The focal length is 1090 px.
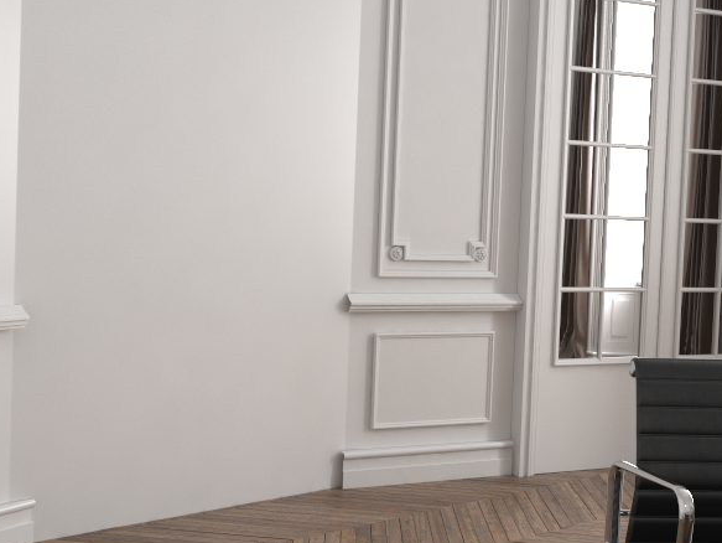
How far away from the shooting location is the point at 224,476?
4.24 meters

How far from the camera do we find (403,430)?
4748mm

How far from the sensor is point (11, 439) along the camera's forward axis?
3.66m

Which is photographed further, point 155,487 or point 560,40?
point 560,40

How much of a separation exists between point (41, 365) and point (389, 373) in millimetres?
1560

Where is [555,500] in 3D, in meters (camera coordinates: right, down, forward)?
(0.80, 0.94, 4.56)

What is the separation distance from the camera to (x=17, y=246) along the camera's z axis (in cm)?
362

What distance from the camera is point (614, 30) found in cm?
500

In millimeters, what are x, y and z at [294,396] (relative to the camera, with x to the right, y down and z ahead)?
(-271, 503, 4436)

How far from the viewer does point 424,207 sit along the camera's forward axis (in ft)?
15.5

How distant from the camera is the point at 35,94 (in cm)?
362

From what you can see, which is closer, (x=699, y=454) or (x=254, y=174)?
(x=699, y=454)

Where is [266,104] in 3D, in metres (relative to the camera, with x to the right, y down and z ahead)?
(-0.37, -0.65, 4.24)

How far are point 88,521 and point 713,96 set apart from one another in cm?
348

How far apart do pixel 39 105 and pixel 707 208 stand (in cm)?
324

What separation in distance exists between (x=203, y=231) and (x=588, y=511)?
74.6 inches

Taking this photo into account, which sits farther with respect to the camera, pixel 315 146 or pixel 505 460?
pixel 505 460

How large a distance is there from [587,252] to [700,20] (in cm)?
126

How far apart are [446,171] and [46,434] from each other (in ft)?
6.63

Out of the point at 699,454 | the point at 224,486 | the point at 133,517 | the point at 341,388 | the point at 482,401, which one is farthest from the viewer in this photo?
the point at 482,401

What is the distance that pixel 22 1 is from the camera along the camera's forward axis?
3.56m

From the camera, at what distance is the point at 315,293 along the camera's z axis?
447 centimetres

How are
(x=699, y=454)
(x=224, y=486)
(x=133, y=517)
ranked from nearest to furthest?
(x=699, y=454), (x=133, y=517), (x=224, y=486)
